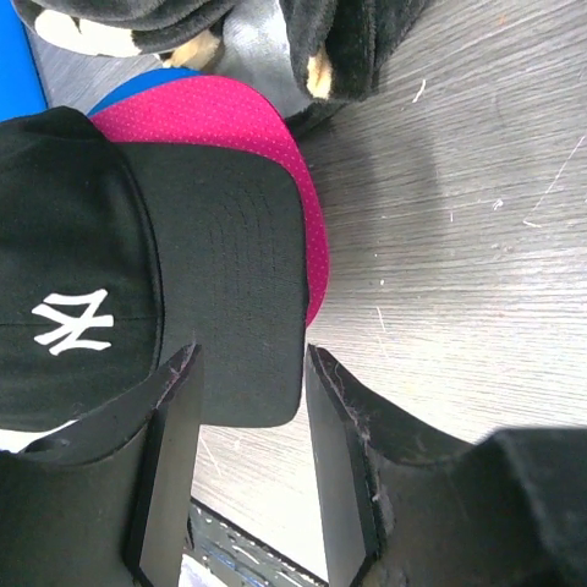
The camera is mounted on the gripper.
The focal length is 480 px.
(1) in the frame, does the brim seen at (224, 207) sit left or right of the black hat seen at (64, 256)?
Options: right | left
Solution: right
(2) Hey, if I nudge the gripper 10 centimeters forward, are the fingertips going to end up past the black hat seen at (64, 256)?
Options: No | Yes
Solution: Yes
